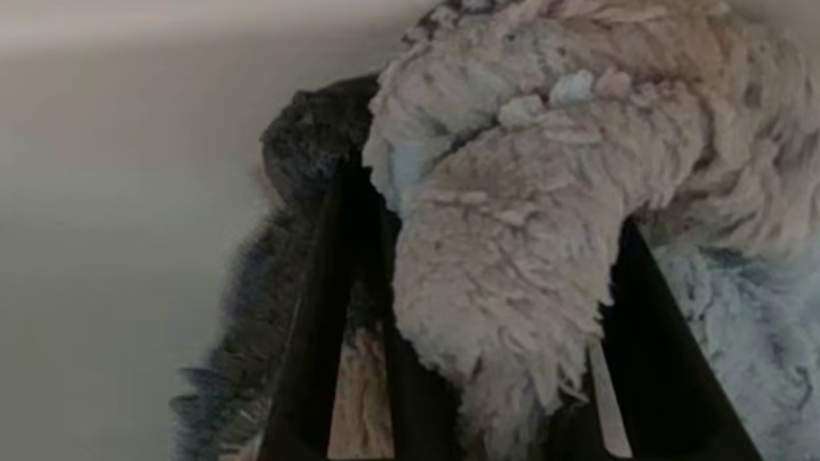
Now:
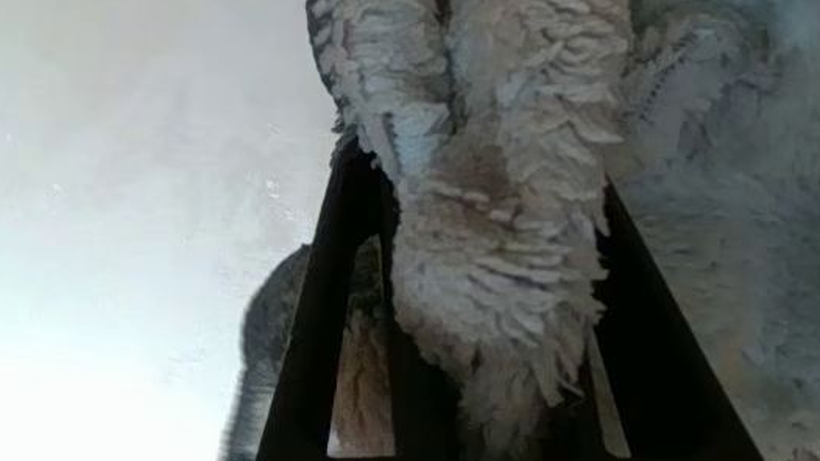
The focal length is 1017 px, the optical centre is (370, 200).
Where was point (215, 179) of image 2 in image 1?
out of view
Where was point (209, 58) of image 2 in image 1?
out of view
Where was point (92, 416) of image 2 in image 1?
out of view
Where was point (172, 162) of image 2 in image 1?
out of view
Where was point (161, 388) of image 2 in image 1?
out of view
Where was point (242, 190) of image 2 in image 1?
out of view
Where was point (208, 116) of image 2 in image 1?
out of view
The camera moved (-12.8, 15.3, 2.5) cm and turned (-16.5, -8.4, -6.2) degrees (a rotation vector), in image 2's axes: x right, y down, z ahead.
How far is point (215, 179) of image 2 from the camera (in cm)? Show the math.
Match in image 1: out of view, so can't triangulate
Depth by eye ≈ 24.1 cm
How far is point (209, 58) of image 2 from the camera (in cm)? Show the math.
Match in image 1: out of view, so can't triangulate
Depth by eye ≈ 23.7 cm
